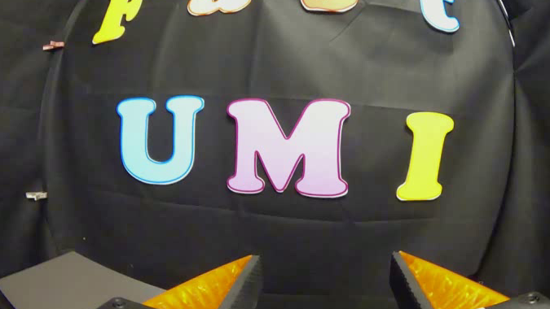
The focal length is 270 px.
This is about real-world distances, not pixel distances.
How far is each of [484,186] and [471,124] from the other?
0.782 ft

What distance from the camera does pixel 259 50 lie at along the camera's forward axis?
2.429 ft

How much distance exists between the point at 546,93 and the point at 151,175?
129.8 cm

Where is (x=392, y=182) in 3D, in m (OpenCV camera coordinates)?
(0.331, 0.095, 0.706)

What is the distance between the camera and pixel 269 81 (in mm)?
744

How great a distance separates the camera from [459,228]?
674 mm

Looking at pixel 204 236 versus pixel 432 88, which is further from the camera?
pixel 204 236

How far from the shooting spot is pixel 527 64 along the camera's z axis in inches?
21.18

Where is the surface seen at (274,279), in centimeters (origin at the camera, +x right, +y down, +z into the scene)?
(-2.1, 45.5, 76.8)

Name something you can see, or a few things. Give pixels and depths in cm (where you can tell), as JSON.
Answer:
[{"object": "grey board", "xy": [54, 289]}, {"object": "black cloth wall", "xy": [290, 58], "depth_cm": 72.9}]

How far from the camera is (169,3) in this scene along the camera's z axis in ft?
2.520

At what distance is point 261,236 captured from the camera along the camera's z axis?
770 mm

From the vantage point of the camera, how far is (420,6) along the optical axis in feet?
2.175

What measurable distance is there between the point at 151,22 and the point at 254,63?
1.526ft

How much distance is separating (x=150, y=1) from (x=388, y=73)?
0.927 meters

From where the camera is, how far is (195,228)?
79.8cm
